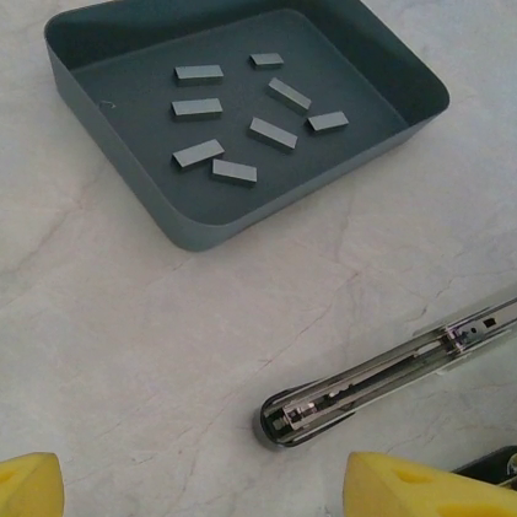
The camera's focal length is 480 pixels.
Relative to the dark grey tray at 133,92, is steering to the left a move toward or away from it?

Toward

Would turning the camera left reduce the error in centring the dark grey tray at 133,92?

Yes

